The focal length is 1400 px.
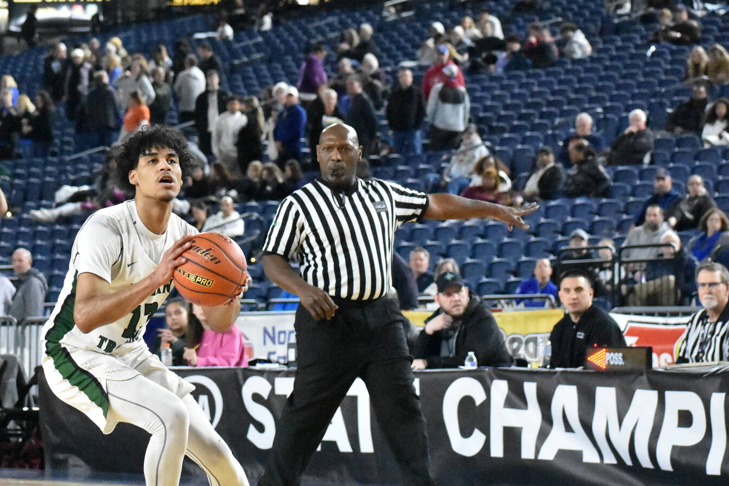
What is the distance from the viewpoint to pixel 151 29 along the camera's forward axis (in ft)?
108

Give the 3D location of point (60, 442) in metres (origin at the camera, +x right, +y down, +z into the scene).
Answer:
(-2.53, 1.66, 11.56)

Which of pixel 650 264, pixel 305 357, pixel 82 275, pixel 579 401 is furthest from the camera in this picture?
pixel 650 264

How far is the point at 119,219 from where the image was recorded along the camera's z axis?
5.25 m

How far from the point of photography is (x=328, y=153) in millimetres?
6763

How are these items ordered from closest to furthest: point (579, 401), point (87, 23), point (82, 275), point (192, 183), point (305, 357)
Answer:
point (82, 275) → point (305, 357) → point (579, 401) → point (192, 183) → point (87, 23)

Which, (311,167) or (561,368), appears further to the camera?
(311,167)

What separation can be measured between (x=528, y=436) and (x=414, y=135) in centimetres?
1057

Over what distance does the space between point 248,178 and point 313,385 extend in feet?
40.0

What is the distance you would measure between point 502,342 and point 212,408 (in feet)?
7.49

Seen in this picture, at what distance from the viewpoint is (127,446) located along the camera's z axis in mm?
11077

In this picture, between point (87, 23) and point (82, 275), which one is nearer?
point (82, 275)

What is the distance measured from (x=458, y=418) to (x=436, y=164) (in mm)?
9588

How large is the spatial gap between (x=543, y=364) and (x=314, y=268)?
475 cm

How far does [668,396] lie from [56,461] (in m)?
5.39

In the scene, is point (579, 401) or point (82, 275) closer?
point (82, 275)

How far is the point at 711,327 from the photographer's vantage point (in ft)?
30.9

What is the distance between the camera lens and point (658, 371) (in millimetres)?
8664

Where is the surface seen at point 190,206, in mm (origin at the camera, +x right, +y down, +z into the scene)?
(-2161, -448, 17325)

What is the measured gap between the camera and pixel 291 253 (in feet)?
22.3

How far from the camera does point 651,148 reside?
664 inches

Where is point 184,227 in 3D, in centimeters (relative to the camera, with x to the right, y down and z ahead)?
(-72, -6, 557)

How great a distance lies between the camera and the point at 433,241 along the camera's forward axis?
55.1 ft
